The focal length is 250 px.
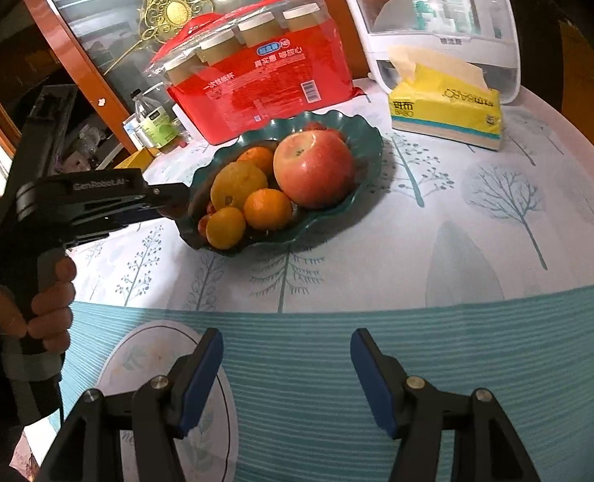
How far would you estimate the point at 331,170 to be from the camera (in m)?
0.18

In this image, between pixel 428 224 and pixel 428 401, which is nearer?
pixel 428 401

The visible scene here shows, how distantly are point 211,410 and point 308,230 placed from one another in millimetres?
164

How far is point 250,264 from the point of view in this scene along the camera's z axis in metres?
0.21

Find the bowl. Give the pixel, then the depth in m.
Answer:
[364,149], 0.243 m

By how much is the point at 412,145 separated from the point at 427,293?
181 millimetres

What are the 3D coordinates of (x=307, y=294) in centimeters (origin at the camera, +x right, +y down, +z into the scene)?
(0.8, 3.9, 17.7)

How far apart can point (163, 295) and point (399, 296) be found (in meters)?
0.22

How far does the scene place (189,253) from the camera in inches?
10.16

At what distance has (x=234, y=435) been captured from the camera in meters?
0.12

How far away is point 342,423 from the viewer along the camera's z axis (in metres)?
0.11

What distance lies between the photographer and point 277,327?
6.63 inches

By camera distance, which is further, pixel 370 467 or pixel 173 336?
pixel 173 336

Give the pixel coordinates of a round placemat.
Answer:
(152,371)

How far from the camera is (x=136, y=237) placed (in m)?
0.34

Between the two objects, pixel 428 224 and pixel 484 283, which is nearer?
pixel 484 283

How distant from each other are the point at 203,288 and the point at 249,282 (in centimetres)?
4.9

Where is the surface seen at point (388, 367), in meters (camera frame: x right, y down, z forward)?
(0.034, 0.045, 0.079)

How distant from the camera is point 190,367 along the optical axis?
0.08 metres
